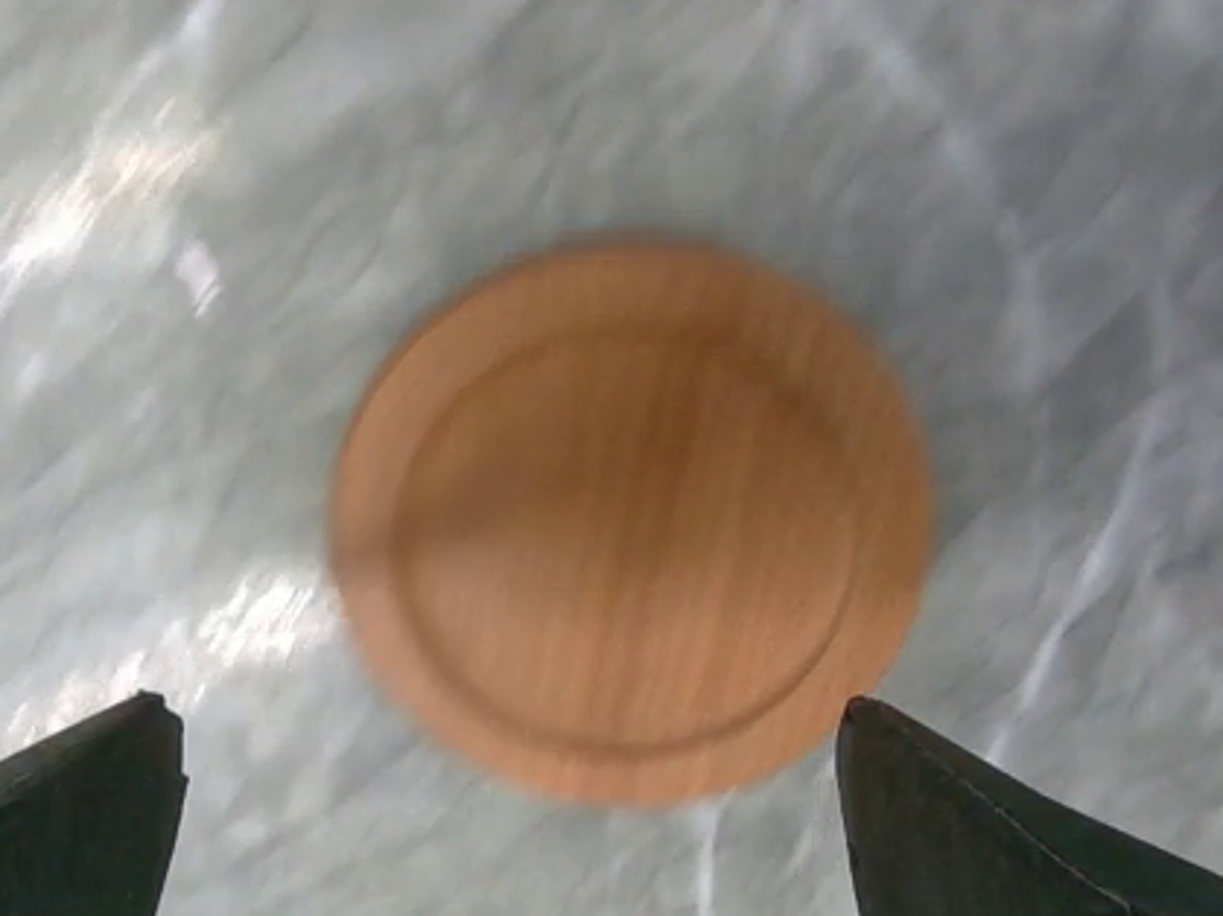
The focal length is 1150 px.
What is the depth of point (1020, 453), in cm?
17.2
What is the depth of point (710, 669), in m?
0.180
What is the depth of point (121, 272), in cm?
16.3
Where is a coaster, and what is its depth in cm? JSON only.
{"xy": [634, 517], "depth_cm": 17.0}
